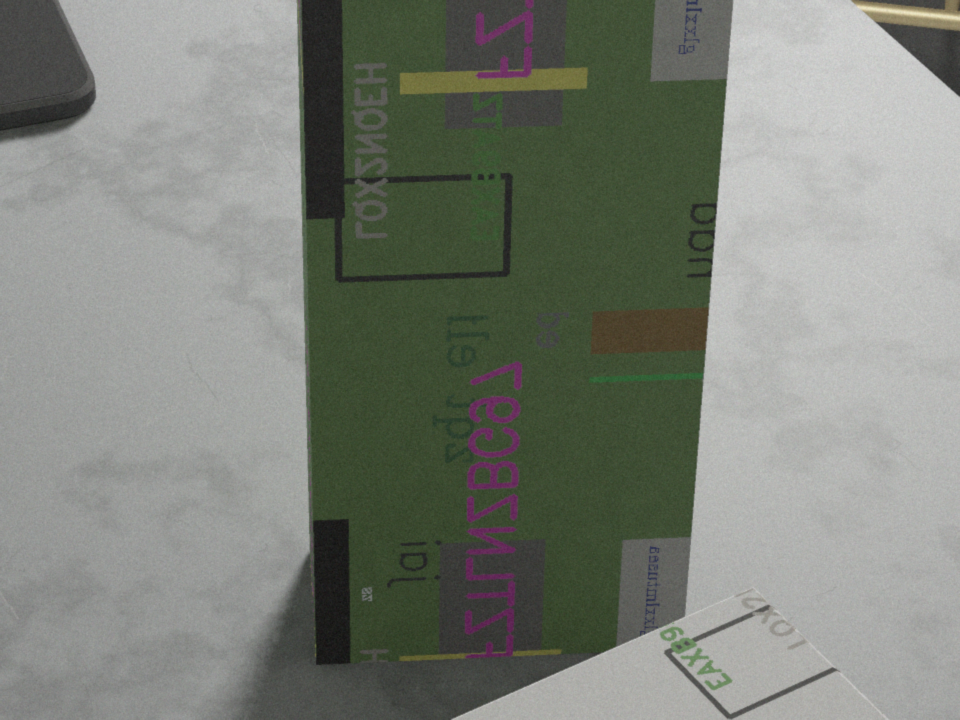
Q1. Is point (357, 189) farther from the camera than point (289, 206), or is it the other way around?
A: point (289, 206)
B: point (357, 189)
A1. A

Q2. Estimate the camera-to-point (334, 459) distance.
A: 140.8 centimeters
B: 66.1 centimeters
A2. B

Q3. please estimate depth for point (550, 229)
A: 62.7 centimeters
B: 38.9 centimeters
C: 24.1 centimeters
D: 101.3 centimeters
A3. A

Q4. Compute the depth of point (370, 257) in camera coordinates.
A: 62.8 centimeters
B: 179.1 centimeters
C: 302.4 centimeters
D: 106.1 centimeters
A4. A

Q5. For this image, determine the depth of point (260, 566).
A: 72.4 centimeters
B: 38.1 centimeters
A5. A

